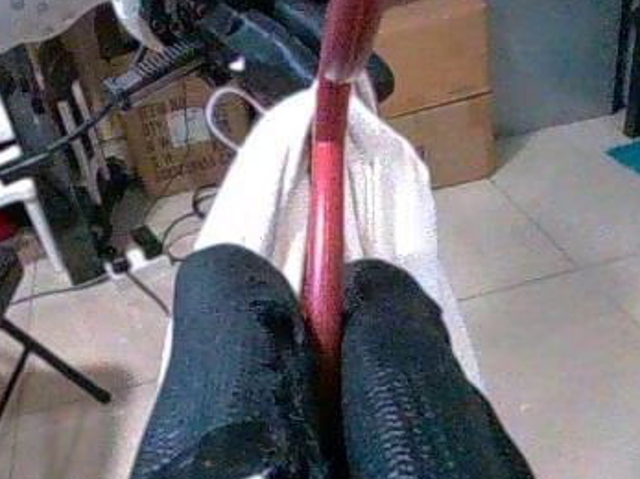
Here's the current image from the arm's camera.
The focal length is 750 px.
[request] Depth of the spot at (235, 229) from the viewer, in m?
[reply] approx. 0.102m
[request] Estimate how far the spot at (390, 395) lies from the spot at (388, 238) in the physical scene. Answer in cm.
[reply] approx. 5.3cm
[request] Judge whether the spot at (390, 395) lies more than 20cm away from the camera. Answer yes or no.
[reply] no
